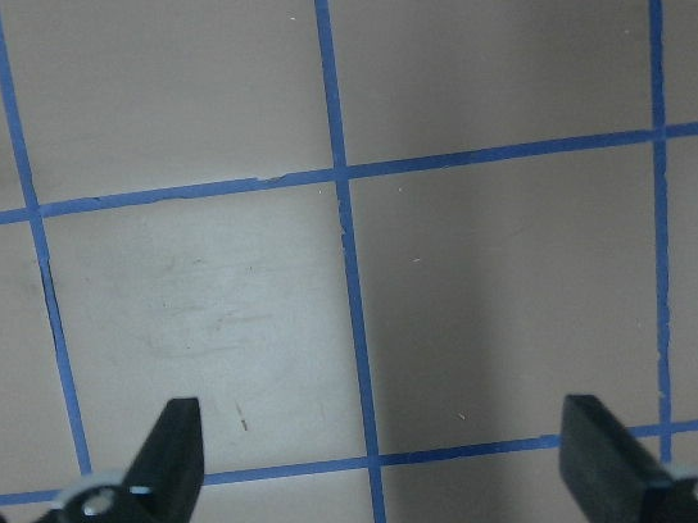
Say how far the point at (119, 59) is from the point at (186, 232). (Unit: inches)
5.3 inches
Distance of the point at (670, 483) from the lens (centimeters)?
10.6 centimeters
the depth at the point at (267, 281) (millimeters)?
470 millimeters
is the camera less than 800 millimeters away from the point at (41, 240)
Yes
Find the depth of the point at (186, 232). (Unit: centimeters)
46.2 centimeters
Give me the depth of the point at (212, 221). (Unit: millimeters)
461 millimeters
